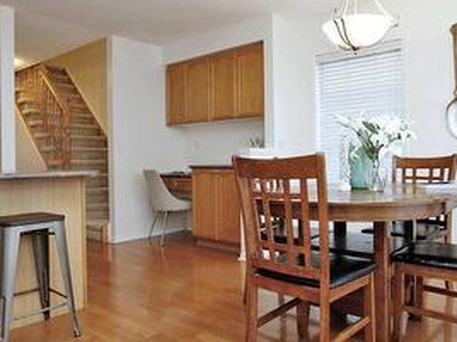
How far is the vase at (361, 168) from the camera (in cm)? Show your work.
Opposite edges: (358, 151), (358, 190)
Actual span ≈ 22.3 cm
Span in pixels = 190 - 151 = 39 px
Focal length ≈ 410 px
Distance = focal length · actual span / span in pixels = 410 · 22.3 / 39 = 234.4 cm
